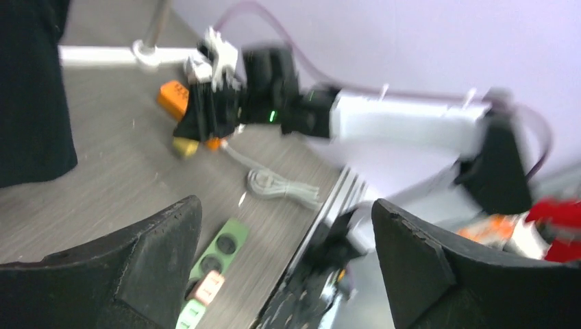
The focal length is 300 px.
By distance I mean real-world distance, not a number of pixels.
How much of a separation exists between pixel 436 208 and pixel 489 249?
13.49 inches

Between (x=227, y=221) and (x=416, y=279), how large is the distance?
490 mm

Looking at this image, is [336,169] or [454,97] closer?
[454,97]

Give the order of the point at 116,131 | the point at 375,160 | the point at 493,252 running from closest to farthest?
the point at 493,252 < the point at 116,131 < the point at 375,160

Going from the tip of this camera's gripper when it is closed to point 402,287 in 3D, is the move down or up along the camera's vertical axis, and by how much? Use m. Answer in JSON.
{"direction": "down", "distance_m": 0.026}

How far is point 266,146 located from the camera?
0.72 meters

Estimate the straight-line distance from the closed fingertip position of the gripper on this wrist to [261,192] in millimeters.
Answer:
482

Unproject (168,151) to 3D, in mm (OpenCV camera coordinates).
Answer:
(-229, -28, 559)

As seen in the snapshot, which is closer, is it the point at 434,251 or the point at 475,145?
the point at 434,251

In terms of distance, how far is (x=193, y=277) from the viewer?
1.442ft

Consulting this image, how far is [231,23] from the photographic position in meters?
0.74

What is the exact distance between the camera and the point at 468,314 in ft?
0.22

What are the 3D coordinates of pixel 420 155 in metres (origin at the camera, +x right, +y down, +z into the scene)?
(0.322, -0.028, 0.731)

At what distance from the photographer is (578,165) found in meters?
0.60

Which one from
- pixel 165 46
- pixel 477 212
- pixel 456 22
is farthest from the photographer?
pixel 165 46

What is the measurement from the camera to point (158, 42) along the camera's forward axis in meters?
0.69

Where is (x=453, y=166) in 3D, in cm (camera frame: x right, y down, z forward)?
(21.7, 0.0, 39.0)

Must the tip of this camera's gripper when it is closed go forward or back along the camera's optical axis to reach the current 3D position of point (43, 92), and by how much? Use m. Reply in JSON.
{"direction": "forward", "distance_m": 0.073}

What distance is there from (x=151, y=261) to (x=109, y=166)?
1.522 feet

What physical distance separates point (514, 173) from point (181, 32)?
0.77 m

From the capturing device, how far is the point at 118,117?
0.54 metres

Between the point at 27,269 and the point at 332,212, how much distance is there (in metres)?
0.69

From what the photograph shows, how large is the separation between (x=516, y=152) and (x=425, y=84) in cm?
37.5

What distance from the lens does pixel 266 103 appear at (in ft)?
1.40

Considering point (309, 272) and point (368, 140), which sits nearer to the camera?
point (368, 140)

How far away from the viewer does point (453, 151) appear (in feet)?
1.14

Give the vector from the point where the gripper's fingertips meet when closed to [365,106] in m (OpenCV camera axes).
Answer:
(0.096, -0.093, 0.221)
